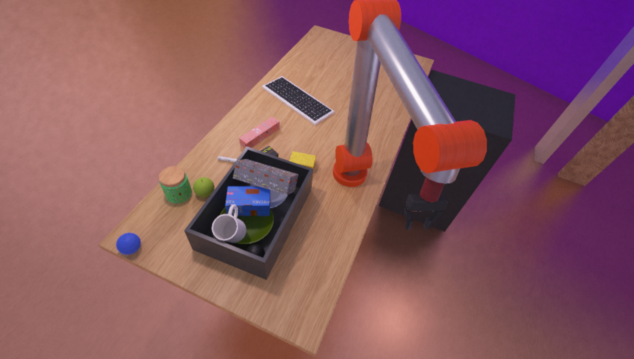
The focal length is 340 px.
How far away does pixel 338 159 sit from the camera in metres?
1.252

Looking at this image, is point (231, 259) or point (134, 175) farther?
point (134, 175)

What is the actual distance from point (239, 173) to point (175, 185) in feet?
0.703

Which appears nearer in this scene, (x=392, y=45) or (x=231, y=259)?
(x=392, y=45)

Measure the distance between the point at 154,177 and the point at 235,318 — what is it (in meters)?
1.168

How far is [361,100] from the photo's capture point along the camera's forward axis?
1048 mm

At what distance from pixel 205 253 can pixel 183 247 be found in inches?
3.23

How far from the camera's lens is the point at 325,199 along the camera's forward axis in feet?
4.067

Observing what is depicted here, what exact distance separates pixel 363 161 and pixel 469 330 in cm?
129.4

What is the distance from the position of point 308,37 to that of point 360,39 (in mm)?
1165

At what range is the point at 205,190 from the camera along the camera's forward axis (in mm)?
1160

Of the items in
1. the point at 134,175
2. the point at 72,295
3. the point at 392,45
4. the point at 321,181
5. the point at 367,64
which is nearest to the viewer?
the point at 392,45

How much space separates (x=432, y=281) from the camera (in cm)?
201.6

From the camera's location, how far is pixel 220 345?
1704 mm

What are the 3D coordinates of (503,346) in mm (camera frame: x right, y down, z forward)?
(1007, 902, 1812)

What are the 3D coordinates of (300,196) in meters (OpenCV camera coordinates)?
(-0.055, 0.055, 1.101)

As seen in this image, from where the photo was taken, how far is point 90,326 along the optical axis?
1.713 metres

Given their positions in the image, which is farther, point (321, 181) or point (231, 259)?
point (321, 181)

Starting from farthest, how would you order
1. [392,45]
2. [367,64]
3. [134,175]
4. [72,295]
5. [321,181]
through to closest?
[134,175] > [72,295] > [321,181] > [367,64] > [392,45]

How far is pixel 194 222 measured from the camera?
3.285 feet

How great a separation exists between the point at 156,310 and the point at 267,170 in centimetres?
123.0

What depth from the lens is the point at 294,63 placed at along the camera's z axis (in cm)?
178.8

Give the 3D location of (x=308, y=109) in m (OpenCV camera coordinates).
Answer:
(-0.039, -0.320, 1.535)
